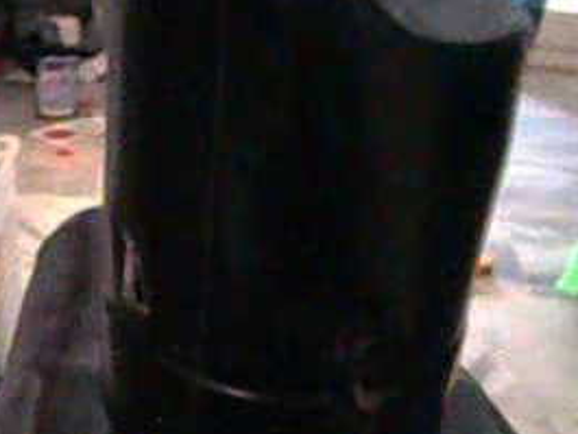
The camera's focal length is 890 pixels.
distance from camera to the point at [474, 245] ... 57 millimetres
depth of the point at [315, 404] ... 54 millimetres
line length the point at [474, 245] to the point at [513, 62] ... 11 millimetres
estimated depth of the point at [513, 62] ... 55 millimetres
